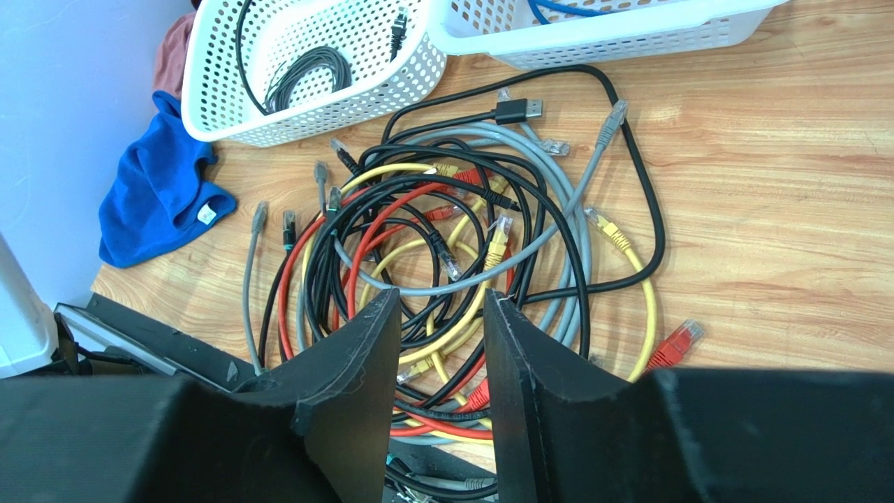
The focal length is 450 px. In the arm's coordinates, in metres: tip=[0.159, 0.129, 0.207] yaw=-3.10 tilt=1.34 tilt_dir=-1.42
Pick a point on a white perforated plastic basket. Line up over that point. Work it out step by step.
White perforated plastic basket: at (656, 26)
Spot straight below the gripper: (572, 383)
Gap right in the picture ~ 0.097 m
Gap up in the picture ~ 0.191 m
Picture right, in the arm's axes = (cos(yaw), sin(yaw)) = (cos(-3.10), sin(-3.10)) = (-0.999, -0.042)
Picture up, in the arm's axes = (-sin(yaw), cos(yaw)) = (0.042, -0.999)
Move = gap right * picture right + gap up * picture up = 0.097 * (-0.999, -0.042) + 0.191 * (0.042, -0.999) = (-0.089, -0.195) m
Target = tip + move = (0.159, 0.129) + (-0.089, -0.195) = (0.070, -0.066) m
Length of the move = sqrt((-0.089)**2 + (-0.195)**2) = 0.214 m
Already lined up (within 0.02 m)? 0.214 >= 0.02, so no
